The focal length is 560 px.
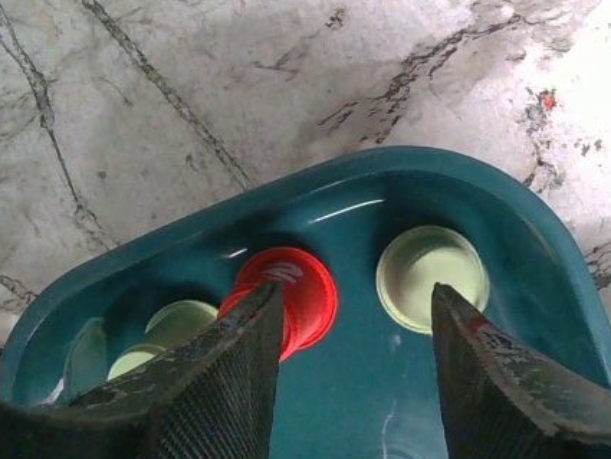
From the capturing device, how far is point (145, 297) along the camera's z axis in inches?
8.19

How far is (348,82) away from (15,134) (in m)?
0.12

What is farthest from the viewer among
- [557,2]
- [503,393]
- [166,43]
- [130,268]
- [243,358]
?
[166,43]

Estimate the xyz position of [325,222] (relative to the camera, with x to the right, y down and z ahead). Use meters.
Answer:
(0.007, -0.003, 0.199)

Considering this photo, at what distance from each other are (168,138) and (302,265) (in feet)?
0.22

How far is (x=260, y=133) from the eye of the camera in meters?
0.20

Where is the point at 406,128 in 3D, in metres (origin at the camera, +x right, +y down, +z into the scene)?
(0.036, -0.035, 0.195)

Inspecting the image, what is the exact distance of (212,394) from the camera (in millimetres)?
82

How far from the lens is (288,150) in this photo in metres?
0.20

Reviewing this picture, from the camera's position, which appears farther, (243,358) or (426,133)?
(426,133)

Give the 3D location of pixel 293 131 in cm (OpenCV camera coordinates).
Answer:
(-0.4, -3.5, 20.1)

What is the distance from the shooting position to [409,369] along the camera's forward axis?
20.4 centimetres

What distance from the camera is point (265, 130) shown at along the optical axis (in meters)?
0.20

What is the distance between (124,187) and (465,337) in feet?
0.49

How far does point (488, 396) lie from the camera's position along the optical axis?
83 mm

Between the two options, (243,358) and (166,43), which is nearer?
(243,358)

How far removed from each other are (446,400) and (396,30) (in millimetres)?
126

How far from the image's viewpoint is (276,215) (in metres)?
0.20

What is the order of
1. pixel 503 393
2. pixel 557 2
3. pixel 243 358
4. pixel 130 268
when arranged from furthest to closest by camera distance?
pixel 557 2, pixel 130 268, pixel 243 358, pixel 503 393

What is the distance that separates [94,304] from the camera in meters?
0.17

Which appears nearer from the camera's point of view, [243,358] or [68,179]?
[243,358]

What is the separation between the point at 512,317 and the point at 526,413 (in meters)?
0.14

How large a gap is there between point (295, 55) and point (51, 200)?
105 millimetres
